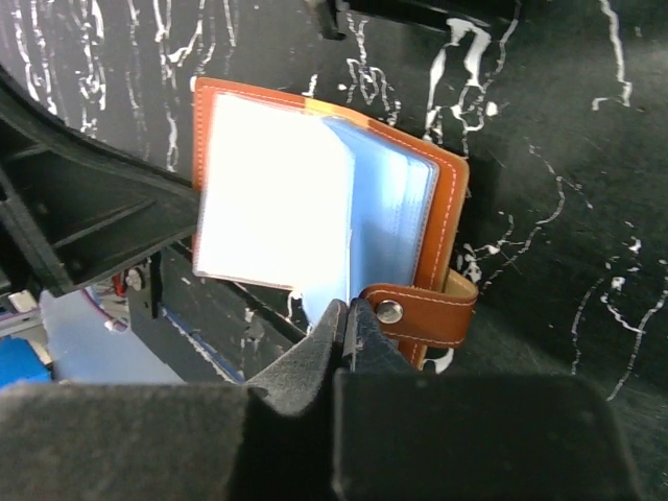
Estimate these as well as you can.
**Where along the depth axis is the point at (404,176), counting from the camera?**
15.4 centimeters

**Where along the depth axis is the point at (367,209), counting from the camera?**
16.2 centimeters

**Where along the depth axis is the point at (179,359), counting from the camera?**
39.6 centimeters

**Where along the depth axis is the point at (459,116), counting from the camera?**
16.6 centimeters

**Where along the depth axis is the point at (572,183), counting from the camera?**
14.4 centimeters

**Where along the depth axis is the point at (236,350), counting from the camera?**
33.1 centimeters

